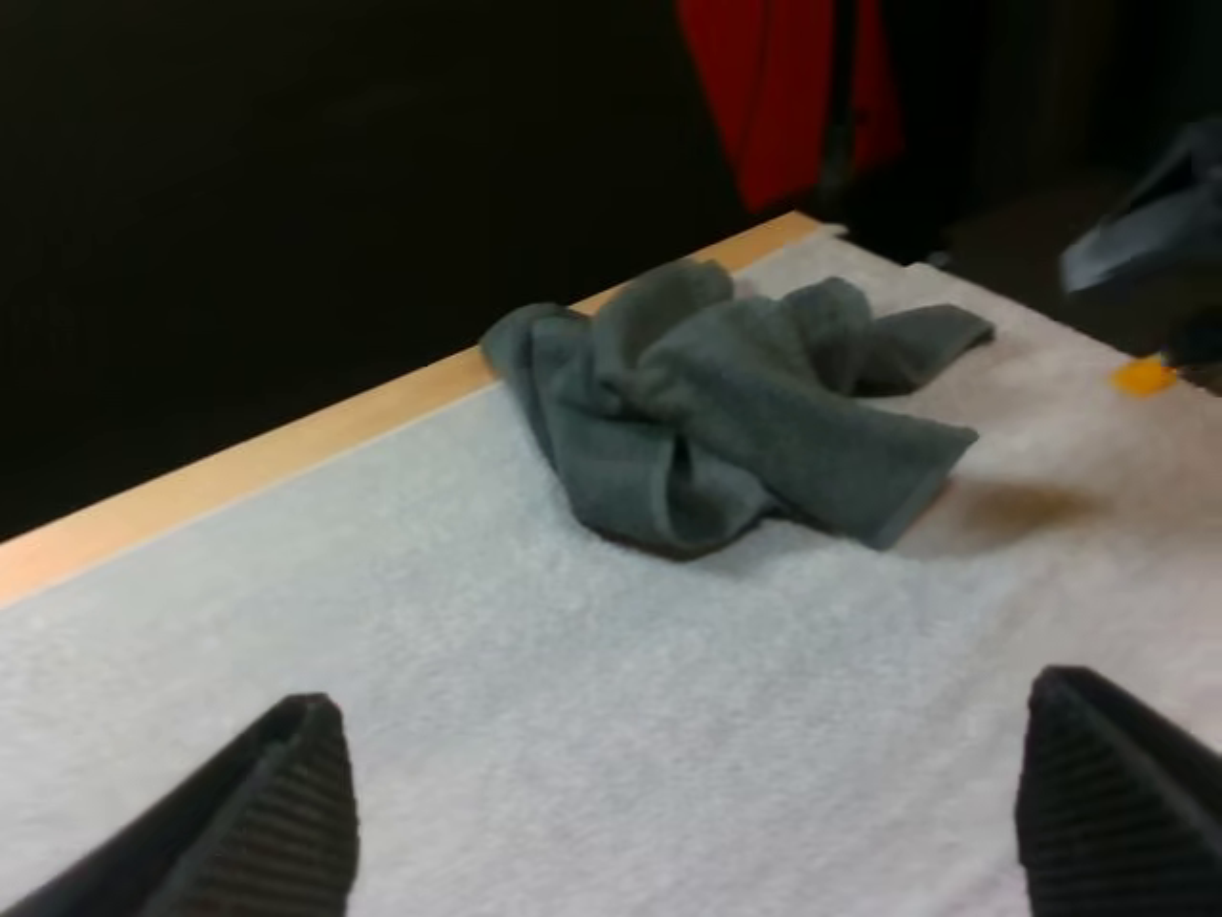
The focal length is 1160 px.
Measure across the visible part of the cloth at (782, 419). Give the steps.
Actual span ≈ 28.5 cm
Opposite edges: (509, 383), (971, 444)
Apparent span = √((971 - 509)² + (444 - 383)²) = 466 px
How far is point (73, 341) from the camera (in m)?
1.043
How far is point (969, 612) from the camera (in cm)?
57.6
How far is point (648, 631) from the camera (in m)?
0.575
